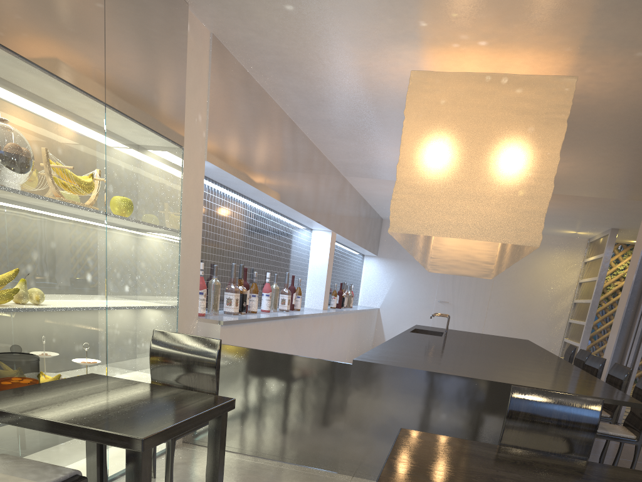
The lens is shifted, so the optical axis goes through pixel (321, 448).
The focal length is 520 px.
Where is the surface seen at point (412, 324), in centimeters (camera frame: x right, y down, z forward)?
(90, -122, 507)

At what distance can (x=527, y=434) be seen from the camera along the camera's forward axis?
1.15 meters

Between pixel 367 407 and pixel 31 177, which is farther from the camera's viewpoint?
pixel 367 407

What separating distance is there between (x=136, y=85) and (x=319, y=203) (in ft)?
5.64

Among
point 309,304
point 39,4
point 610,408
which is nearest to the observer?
point 39,4

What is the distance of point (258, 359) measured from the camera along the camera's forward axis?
1.64 metres

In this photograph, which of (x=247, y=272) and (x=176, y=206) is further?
(x=247, y=272)

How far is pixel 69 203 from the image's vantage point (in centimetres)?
108

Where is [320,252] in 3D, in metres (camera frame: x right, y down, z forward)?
(-0.01, -1.23, 3.24)

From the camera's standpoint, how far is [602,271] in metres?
3.94

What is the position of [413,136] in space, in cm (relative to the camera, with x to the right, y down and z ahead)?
(26, -89, 147)

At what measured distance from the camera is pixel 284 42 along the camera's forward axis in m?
1.49

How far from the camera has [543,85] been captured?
53.6 inches

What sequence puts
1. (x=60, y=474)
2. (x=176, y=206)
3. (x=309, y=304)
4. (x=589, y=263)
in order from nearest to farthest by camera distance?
(x=60, y=474)
(x=176, y=206)
(x=309, y=304)
(x=589, y=263)

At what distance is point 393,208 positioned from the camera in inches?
60.2

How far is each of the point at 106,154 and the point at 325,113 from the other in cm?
124

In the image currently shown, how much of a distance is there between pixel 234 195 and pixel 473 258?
6.83 feet

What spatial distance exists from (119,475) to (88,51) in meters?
0.98

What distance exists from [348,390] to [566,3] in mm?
1030

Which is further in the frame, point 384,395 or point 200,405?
point 384,395

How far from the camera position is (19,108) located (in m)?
0.93

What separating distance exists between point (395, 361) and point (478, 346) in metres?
1.15

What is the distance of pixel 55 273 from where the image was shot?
1078 millimetres
